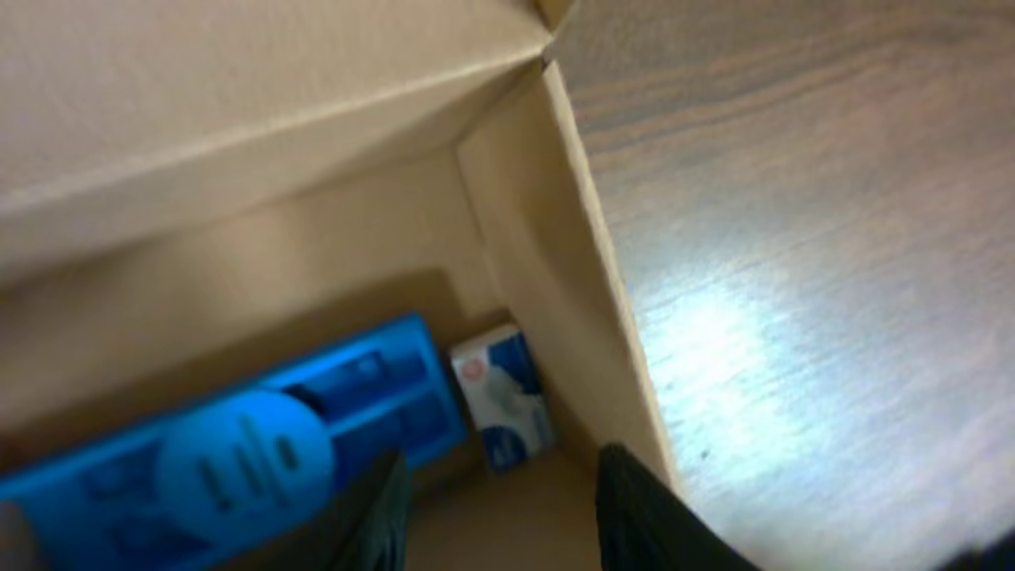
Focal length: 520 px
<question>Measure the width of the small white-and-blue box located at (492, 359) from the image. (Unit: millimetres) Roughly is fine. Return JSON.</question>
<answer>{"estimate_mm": 29}</answer>
